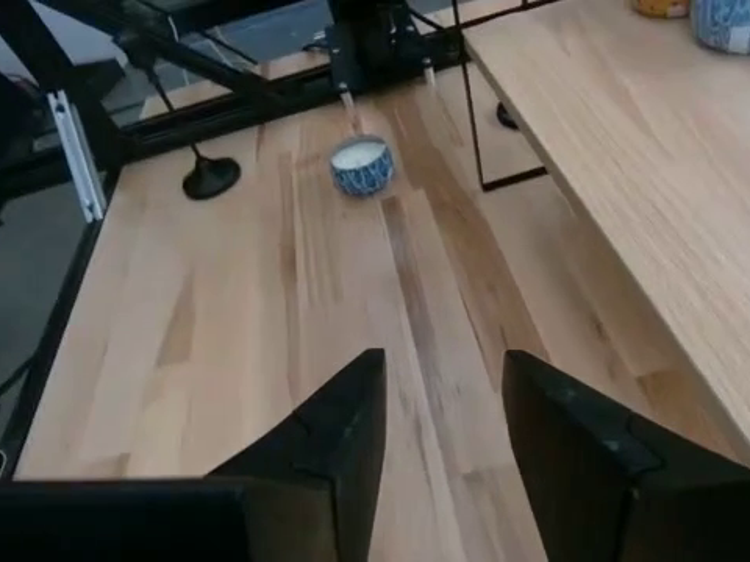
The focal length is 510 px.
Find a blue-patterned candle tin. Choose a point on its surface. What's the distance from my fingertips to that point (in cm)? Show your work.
Where the fingertips would meet: pixel (455, 368), depth ~ 10.9 cm
Blue-patterned candle tin: pixel (361, 170), depth ~ 48.3 cm
Ahead = object depth - fingertip depth = 48.3 - 10.9 = 37.4 cm
Right of the fingertips ~ -5.3 cm
Down from the fingertips ~ -12.5 cm
Total distance = sqrt(ahead**2 + right**2 + down**2) = sqrt(37.4**2 + (-5.3)**2 + (-12.5)**2) = 39.8 cm
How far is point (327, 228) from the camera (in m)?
0.487
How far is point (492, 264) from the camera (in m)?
0.413
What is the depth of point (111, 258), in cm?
53.3
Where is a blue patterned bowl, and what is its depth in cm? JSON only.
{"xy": [741, 25], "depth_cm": 26.4}
